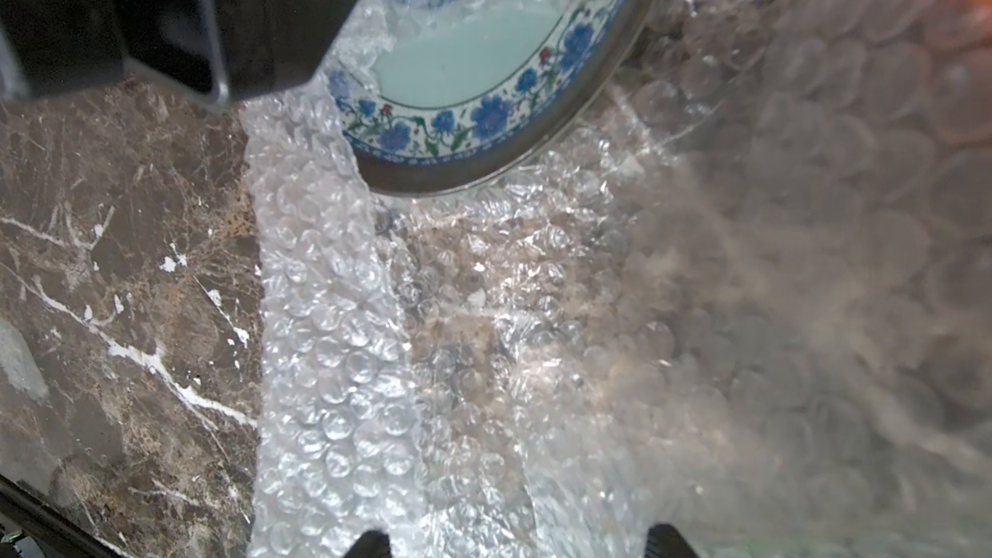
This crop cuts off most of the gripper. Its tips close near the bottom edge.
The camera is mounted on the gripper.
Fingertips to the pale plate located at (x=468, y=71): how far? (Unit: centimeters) 11.9 centimeters
